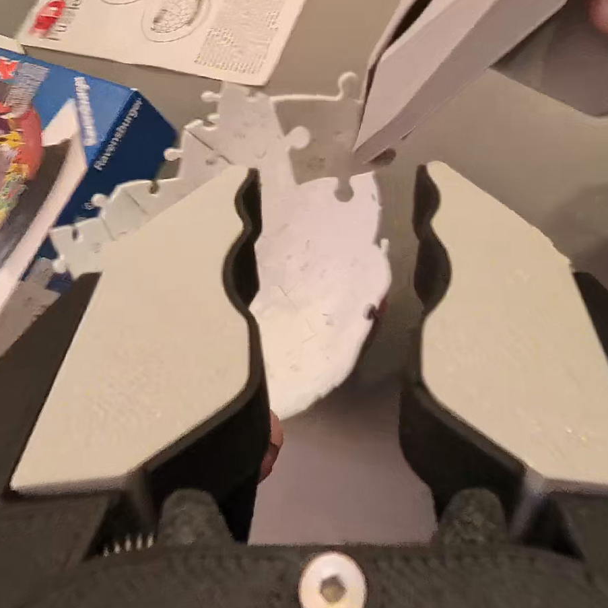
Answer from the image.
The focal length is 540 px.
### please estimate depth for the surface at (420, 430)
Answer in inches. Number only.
2.9

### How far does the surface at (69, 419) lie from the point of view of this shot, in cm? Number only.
7.4

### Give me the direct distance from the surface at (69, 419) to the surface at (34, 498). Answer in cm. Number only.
1.0

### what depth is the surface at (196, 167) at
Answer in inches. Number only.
9.5

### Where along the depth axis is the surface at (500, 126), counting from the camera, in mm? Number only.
257

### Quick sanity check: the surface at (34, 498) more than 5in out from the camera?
no

